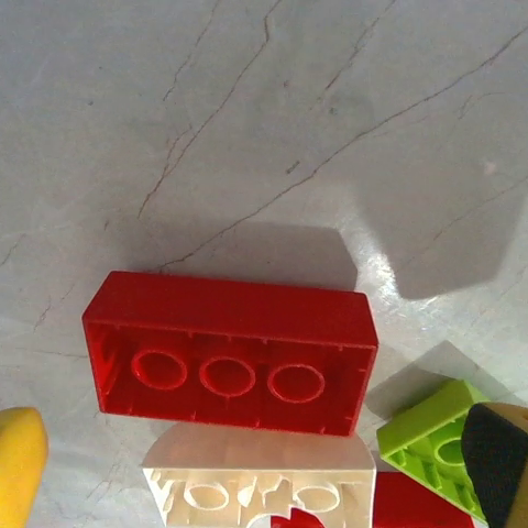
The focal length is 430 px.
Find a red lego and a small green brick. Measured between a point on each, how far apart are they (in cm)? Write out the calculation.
Red lego: pixel (188, 349), depth ≈ 10.1 cm
Small green brick: pixel (420, 442), depth ≈ 12.6 cm
Difference in the image plane ≈ 7.2 cm
Depth difference = 12.6 − 10.1 = 2.5 cm
Distance = √(difference in the image plane² + depth difference²) = √(7.2² + 2.5²) = 7.6 cm
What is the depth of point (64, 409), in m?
0.146
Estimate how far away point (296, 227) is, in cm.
10.3
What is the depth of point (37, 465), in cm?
9.1
